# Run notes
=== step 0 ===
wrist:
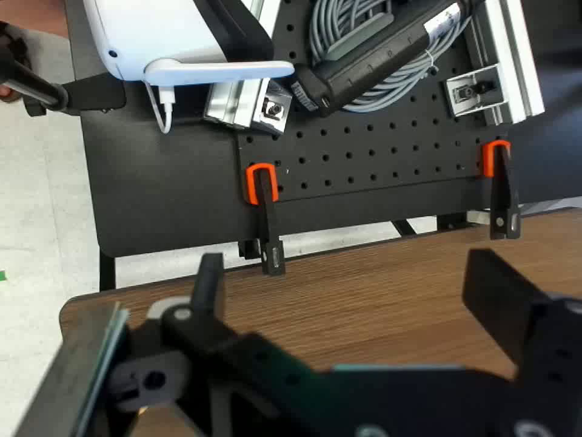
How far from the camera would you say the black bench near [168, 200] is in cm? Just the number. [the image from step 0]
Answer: 43.1
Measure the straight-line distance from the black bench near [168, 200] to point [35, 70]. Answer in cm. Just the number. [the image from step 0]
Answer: 77.8
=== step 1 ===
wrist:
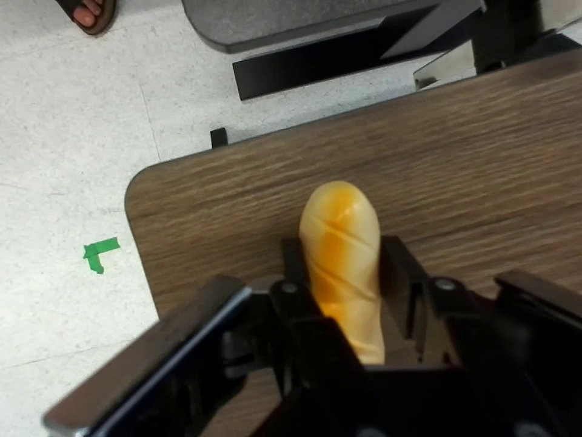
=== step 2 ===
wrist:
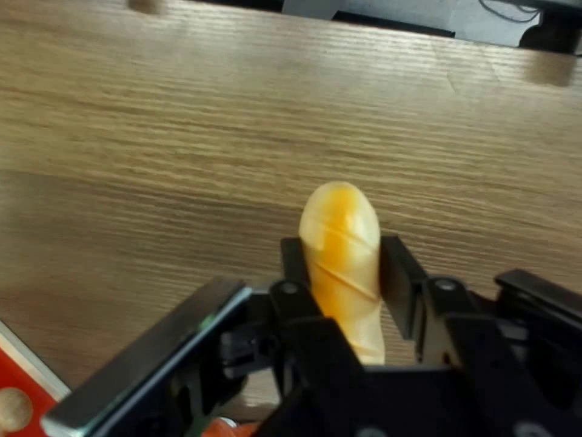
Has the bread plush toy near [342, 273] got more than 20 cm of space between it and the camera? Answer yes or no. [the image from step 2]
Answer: No.
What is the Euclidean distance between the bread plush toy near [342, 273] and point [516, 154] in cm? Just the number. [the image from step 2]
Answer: 21.3
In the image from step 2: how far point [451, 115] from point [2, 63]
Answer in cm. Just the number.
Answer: 29.2
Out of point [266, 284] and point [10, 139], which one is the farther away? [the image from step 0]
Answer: point [10, 139]
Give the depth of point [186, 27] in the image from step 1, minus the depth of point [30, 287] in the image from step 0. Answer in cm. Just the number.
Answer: -20.5
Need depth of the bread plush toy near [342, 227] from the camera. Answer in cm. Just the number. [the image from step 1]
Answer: 15.5
